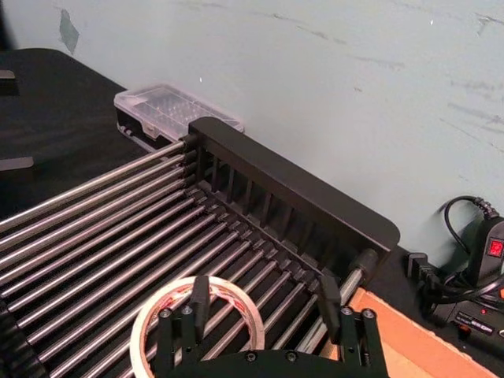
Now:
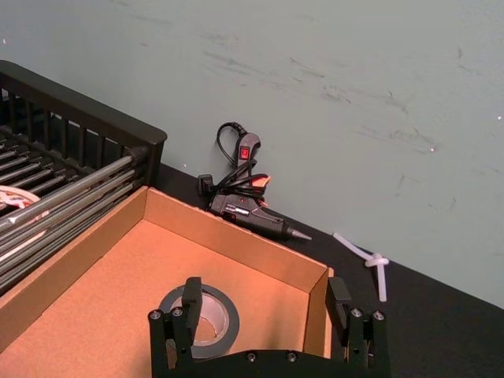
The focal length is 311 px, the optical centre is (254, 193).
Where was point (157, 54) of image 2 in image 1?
[375, 102]
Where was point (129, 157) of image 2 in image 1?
[359, 272]
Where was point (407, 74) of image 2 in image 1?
out of view
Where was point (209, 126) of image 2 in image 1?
[432, 193]
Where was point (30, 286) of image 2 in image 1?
out of view
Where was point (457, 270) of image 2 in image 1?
out of view
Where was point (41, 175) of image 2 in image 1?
[241, 249]
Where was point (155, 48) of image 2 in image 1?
[374, 95]
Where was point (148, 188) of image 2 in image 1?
[365, 292]
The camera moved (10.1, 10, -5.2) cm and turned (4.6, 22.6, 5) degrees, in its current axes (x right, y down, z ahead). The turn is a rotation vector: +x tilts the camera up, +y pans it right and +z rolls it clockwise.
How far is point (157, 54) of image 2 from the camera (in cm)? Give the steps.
In image 1: (375, 102)
Lens distortion: small
Without the rotation = (375, 102) rotated by (-4.6, -22.6, -5) degrees = (239, 129)
Parallax in x = 239 - 157 = 82 px
Pixels from centre = 239 - 254 = -15 px
Depth = (focal length × move right - pixels from centre × move ahead) / parallax = (311 × 10.1 - (-15) × (-5.2)) / 82 = (3141.1 - 78) / 82 = 3063.1 / 82 = 37.4 cm
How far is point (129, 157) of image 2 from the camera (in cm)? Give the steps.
In image 1: (359, 272)
Lens distortion: small
Without the rotation = (359, 272) rotated by (-4.6, -22.6, -5) degrees = (241, 290)
Parallax in y = 290 - 157 = 133 px
Pixels from centre = 290 - 193 = 97 px
Depth = (focal length × move down - pixels from centre × move ahead) / parallax = (311 × 10 - 97 × (-5.2)) / 133 = (3110 - (-504.4)) / 133 = 3614.4 / 133 = 27.2 cm
